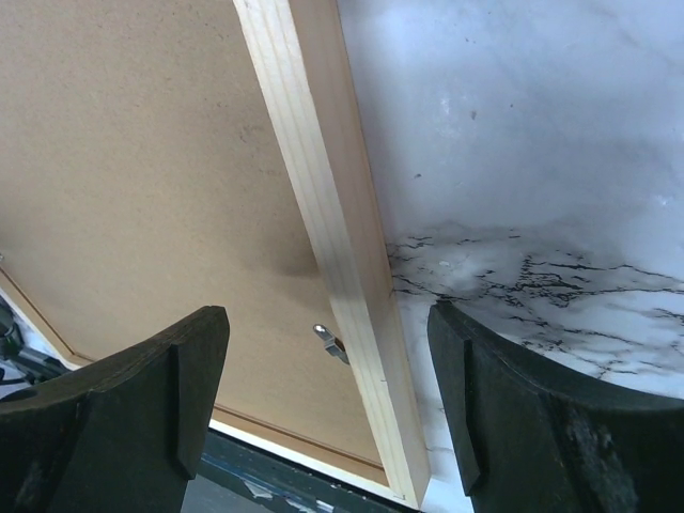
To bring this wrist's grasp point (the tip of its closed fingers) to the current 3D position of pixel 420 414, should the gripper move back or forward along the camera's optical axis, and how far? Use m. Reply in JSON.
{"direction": "forward", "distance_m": 0.049}

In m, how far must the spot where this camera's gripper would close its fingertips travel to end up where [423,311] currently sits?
0.035

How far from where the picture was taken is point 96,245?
0.240 meters

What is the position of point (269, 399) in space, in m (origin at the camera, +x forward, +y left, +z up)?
(0.253, 0.045, -0.085)

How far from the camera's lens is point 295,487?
1.156 feet

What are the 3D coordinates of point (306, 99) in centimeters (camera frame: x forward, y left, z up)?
(10.5, 1.0, 4.0)

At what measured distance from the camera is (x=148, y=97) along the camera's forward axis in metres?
0.150

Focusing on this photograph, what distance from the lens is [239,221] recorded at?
0.167m

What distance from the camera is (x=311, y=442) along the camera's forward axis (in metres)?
0.262

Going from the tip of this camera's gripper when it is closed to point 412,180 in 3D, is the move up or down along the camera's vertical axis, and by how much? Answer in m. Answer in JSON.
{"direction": "up", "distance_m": 0.043}

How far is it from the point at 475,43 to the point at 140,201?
0.159 m

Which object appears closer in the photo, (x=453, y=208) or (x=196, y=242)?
(x=453, y=208)

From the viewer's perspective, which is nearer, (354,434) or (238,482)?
(354,434)

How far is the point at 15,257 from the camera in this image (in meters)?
0.315

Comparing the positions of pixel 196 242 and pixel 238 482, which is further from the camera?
pixel 238 482

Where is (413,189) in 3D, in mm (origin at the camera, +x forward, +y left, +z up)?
(125, -20, 21)

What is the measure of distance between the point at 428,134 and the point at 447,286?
54 millimetres

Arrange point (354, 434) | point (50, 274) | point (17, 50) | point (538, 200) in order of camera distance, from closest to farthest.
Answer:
1. point (538, 200)
2. point (17, 50)
3. point (354, 434)
4. point (50, 274)

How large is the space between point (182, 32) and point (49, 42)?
0.070 metres

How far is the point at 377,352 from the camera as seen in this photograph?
152 mm

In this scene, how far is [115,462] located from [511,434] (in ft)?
0.245

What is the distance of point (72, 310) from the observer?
1.075 feet

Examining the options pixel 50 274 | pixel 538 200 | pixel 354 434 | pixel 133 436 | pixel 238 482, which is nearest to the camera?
pixel 133 436

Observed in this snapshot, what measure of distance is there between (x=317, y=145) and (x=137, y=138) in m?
0.095

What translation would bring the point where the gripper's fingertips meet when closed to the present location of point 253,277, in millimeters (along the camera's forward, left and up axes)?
(36, 34, 11)

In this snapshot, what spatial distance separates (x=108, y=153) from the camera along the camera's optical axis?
0.181 metres

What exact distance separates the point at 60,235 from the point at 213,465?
0.947 feet
